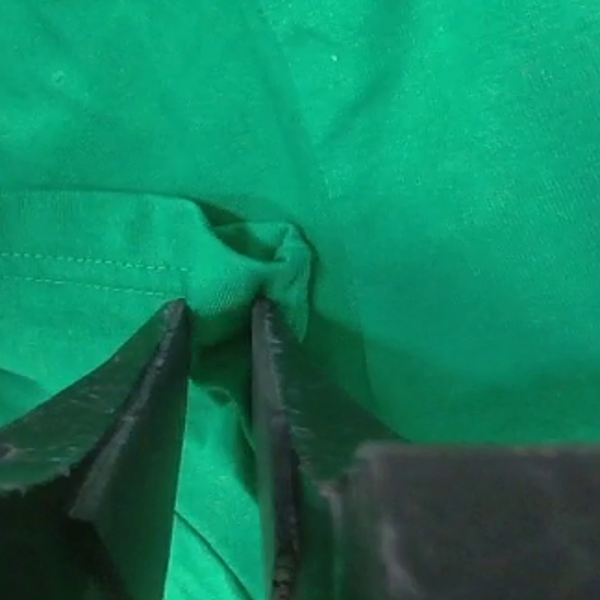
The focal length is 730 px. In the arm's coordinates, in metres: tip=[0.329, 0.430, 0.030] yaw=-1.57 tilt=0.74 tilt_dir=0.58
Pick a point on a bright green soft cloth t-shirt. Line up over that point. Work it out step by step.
Bright green soft cloth t-shirt: at (378, 65)
Spot straight below the gripper: (218, 317)
Error right in the picture: about 0.030 m
Error up in the picture: about 0.051 m
Picture right, in the arm's axes = (cos(yaw), sin(yaw)) = (cos(-1.57), sin(-1.57)) = (0.001, -1.000)
Picture up, in the arm's axes = (-sin(yaw), cos(yaw)) = (1.000, 0.001)
Move = error right * picture right + error up * picture up = 0.030 * (0.001, -1.000) + 0.051 * (1.000, 0.001) = (0.051, -0.030) m
New position = tip + move = (0.329, 0.430) + (0.051, -0.030) = (0.380, 0.400) m
Distance to move = sqrt(0.051^2 + (-0.030)^2) = 0.059 m
Lined up to begin with (within 0.02 m)? 0.059 >= 0.02, so no
